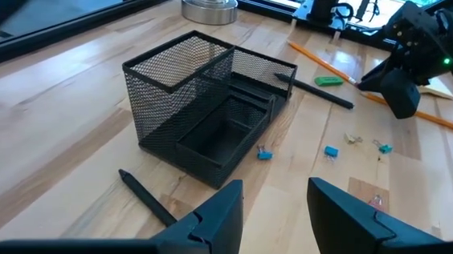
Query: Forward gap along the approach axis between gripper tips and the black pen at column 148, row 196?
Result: Approx. 11.0 centimetres
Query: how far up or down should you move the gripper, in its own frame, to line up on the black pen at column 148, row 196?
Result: 6.8 centimetres down
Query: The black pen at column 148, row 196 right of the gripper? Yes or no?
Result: No
